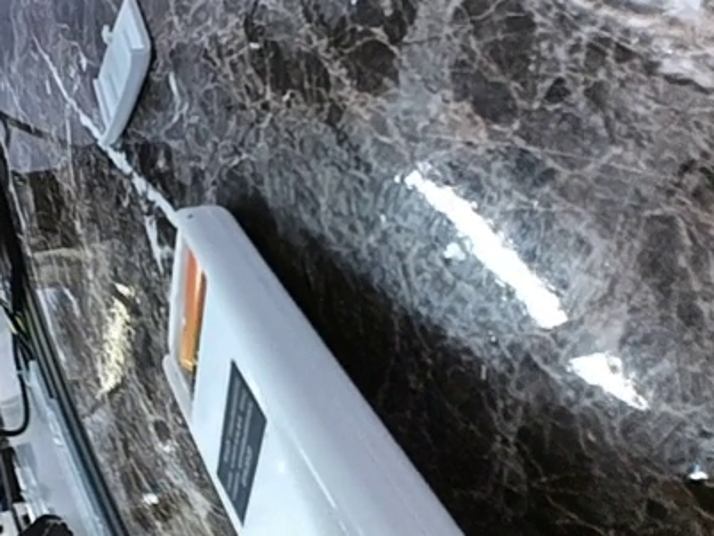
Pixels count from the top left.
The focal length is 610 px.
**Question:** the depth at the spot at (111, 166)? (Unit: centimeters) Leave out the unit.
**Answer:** 22

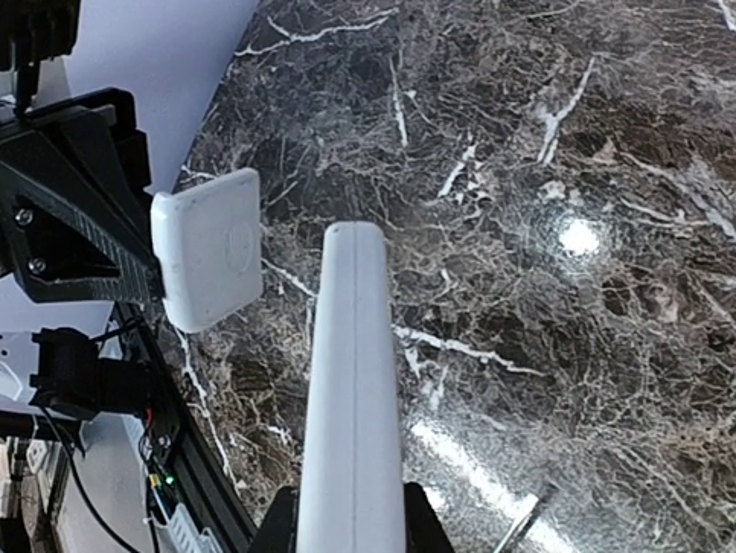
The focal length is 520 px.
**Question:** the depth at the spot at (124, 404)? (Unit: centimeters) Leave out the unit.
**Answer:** 52

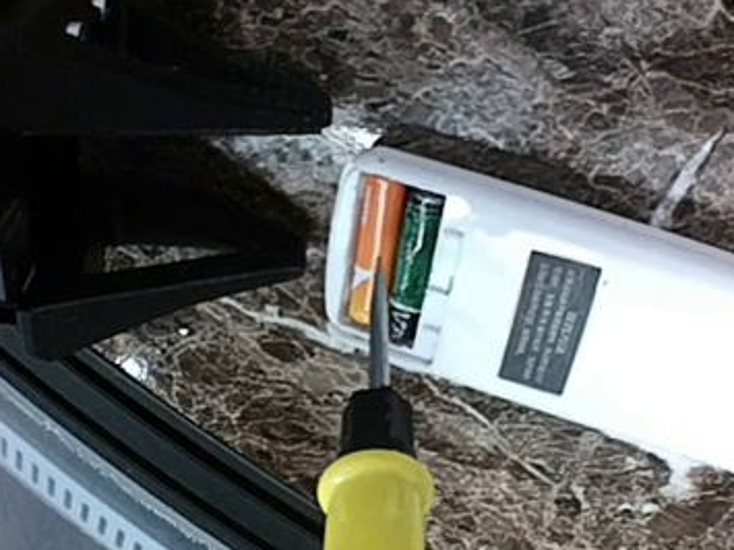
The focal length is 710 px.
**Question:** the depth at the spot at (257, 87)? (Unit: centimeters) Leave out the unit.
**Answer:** 16

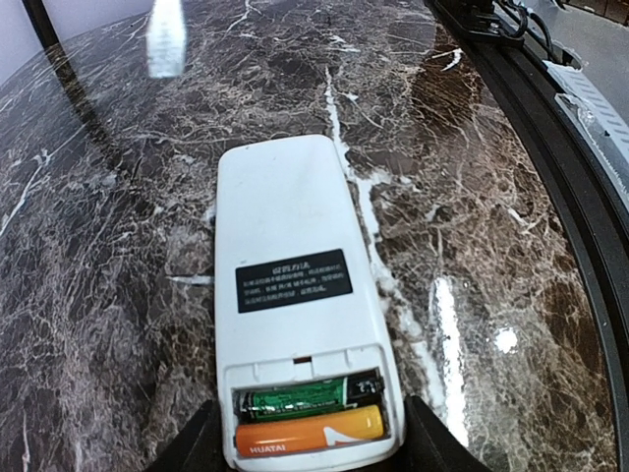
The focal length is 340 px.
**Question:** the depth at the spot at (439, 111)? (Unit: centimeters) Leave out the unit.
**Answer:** 19

